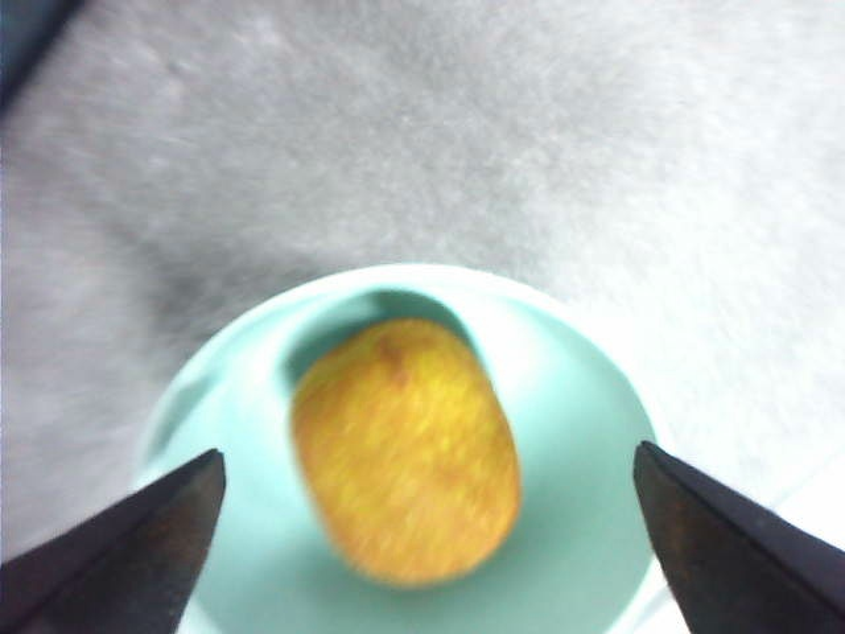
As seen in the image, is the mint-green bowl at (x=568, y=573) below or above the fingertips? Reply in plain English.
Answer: In the image, the mint-green bowl at (x=568, y=573) is below the fingertips.
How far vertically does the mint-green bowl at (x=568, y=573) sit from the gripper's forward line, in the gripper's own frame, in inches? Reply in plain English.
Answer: Seen from the wrist camera, the mint-green bowl at (x=568, y=573) sits off the gripper axis vertically, at 1.9 inches down.
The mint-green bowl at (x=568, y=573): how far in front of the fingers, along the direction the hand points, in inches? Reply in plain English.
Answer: Along the tool axis, the mint-green bowl at (x=568, y=573) sits beyond the tool tip by 0.8 inches.
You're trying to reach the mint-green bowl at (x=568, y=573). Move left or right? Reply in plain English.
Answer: Relative to the gripper, the mint-green bowl at (x=568, y=573) is on the right.
